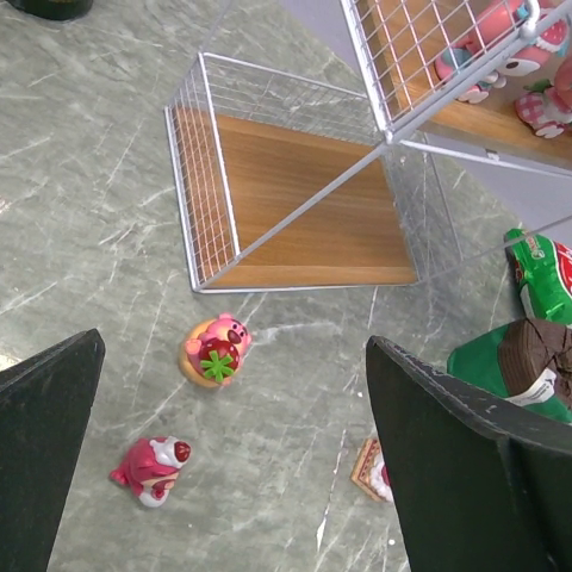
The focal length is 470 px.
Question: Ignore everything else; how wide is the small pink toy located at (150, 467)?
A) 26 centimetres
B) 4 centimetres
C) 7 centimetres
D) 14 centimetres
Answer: B

